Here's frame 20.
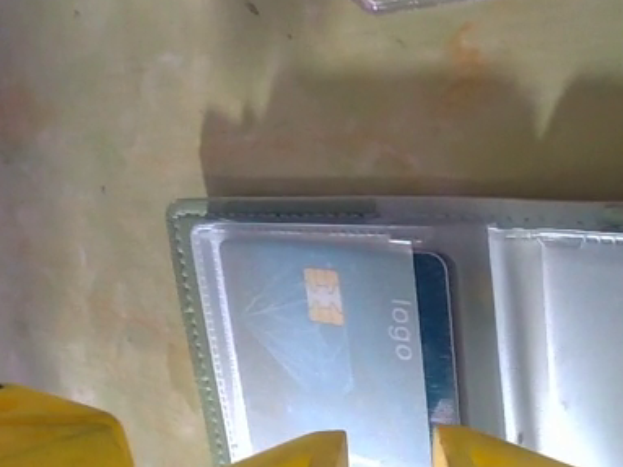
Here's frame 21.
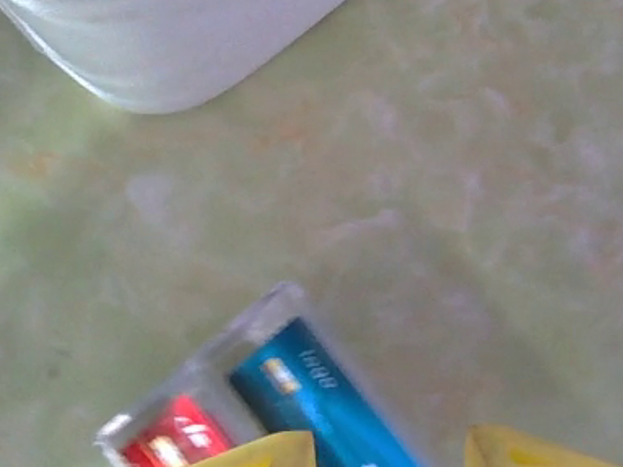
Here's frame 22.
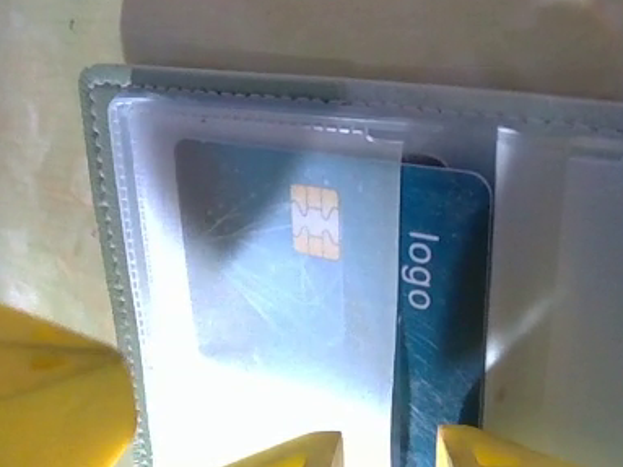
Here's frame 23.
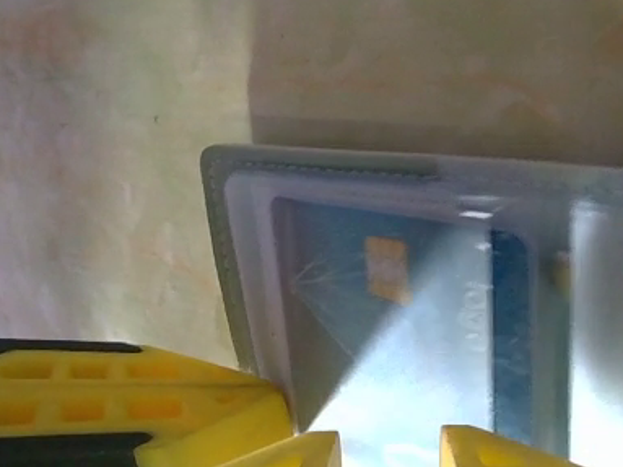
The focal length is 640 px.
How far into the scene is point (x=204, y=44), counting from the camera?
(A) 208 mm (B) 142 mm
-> (B)
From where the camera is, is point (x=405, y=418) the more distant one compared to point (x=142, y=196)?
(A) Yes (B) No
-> (B)
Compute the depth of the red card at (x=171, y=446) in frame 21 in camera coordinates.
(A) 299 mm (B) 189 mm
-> (B)
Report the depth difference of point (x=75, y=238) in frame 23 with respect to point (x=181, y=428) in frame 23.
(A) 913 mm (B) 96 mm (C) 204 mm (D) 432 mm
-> (B)
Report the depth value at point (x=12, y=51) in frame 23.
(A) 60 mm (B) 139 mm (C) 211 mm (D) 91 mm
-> (C)
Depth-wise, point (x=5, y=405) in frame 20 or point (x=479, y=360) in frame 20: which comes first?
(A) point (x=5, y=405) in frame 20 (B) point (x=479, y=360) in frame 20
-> (B)
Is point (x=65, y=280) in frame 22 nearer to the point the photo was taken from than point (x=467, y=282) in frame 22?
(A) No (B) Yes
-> (A)
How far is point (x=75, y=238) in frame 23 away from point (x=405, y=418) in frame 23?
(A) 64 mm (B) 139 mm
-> (B)
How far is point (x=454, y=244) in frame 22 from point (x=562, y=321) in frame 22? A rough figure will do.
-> 17 mm.
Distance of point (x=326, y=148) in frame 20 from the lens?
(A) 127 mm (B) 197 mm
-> (A)
